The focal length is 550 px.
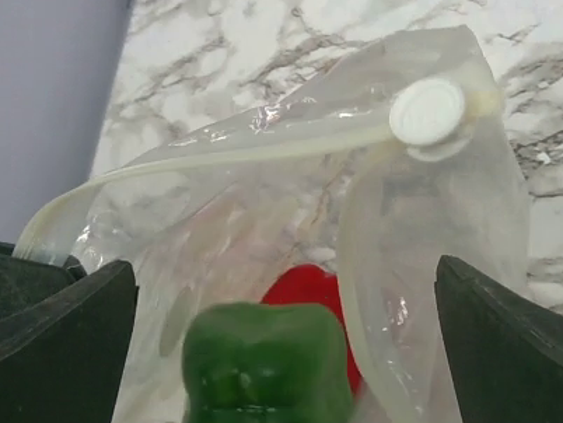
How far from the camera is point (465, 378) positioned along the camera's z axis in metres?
0.121

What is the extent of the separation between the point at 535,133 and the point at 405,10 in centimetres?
14.6

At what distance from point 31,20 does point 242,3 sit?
25.5cm

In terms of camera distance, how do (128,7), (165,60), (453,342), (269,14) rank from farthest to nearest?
(128,7)
(165,60)
(269,14)
(453,342)

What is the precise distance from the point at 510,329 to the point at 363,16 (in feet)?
1.235

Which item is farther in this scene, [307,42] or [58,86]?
[58,86]

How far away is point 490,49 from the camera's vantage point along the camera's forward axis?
35.2 cm

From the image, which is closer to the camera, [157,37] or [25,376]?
[25,376]

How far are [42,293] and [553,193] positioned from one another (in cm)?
27.4

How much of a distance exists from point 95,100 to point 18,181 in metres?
0.137

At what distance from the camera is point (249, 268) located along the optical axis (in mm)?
413

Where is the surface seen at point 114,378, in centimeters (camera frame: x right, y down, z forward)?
(-4.0, 4.0, 13.4)

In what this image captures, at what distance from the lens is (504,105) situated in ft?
1.093

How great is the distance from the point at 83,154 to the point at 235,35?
0.255 meters

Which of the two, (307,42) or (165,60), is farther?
(165,60)

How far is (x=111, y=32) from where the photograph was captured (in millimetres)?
689

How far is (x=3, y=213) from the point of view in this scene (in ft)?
1.917

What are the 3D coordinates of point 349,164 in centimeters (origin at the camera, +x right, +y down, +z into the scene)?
(4.9, -3.4, 39.1)

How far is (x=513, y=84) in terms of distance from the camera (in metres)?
0.337

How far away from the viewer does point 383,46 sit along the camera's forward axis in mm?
394

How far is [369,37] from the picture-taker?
0.418 m

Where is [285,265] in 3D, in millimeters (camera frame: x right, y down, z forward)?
(3, 39, 399)

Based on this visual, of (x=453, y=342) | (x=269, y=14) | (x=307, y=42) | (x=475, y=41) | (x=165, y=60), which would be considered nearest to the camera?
(x=453, y=342)
